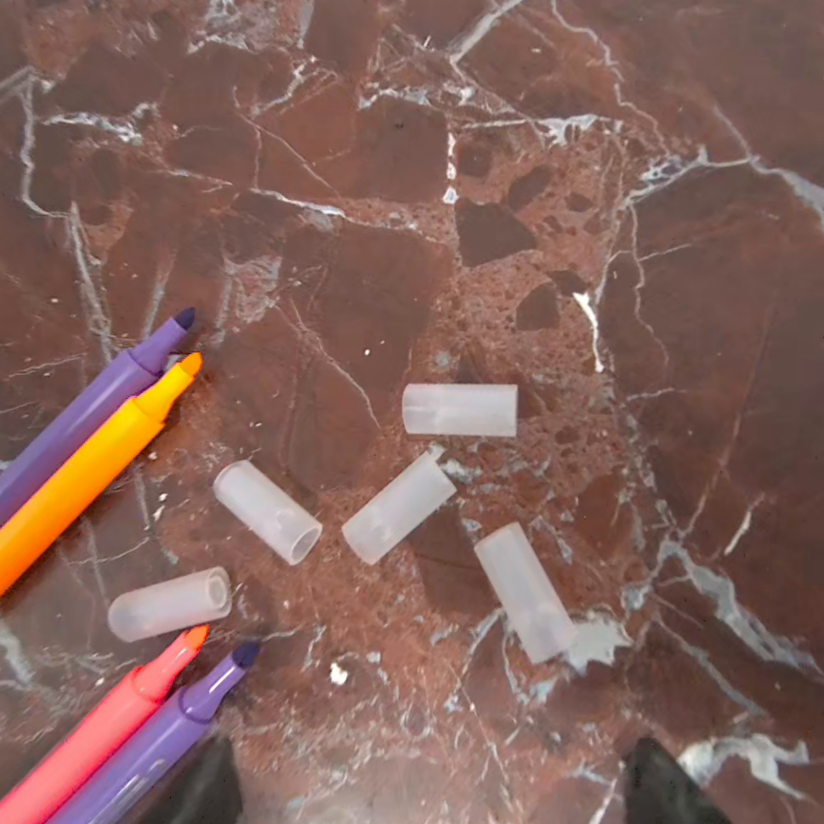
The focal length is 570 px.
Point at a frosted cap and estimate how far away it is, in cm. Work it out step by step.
Position in the image: (168, 606)
Edges: (108, 623), (230, 589)
Apparent size = √((230 - 108)² + (623 - 589)²) = 127 px
True size ≈ 4.0 cm
Distance = focal length × true size / apparent size = 570 × 4.0 / 127 = 18.0 cm
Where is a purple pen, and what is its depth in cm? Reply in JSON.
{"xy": [134, 369], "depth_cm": 20.8}
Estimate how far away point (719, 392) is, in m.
0.177
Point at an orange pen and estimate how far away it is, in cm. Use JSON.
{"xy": [61, 500], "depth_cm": 20.4}
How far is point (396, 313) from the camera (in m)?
0.205
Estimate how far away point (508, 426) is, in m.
0.180
